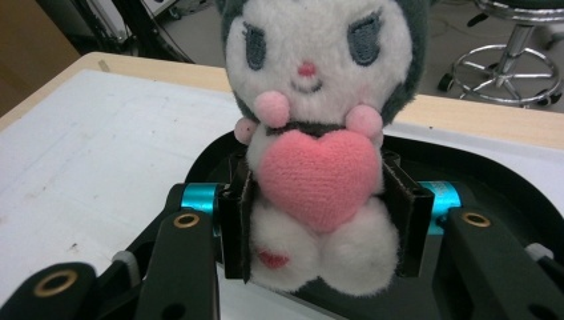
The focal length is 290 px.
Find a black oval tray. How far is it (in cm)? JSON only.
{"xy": [491, 180], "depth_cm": 23.8}
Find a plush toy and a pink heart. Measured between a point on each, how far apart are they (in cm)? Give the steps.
Plush toy: pixel (319, 126), depth ≈ 8.1 cm
Pink heart: pixel (317, 176), depth ≈ 7.3 cm
Difference in the image plane ≈ 1.4 cm
Depth difference = 8.1 - 7.3 = 0.8 cm
Distance = √(difference in the image plane² + depth difference²) = √(1.4² + 0.8²) = 1.6 cm
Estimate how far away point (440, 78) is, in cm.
125.2
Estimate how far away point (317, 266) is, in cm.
8.1
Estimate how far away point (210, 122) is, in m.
0.366
